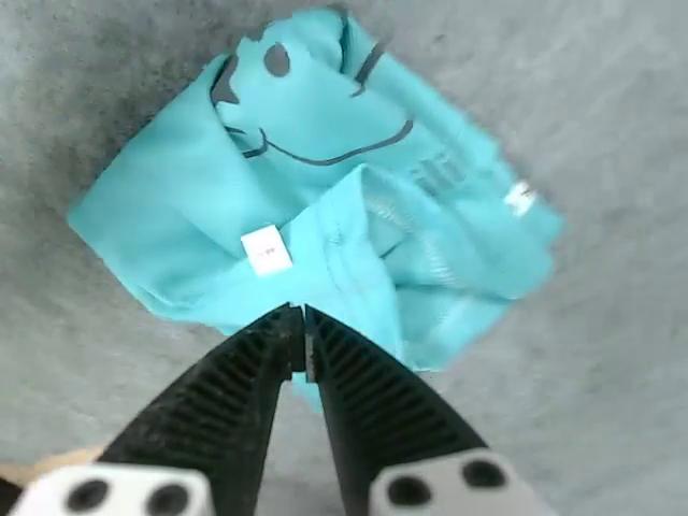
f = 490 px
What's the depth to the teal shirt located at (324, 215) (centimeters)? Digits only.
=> 21
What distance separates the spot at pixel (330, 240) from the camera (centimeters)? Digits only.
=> 21
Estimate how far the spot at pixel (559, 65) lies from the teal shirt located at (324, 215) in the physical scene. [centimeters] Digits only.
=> 12
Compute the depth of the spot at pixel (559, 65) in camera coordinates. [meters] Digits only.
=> 0.21
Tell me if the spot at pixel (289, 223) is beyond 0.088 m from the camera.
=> yep
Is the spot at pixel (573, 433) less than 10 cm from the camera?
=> nope
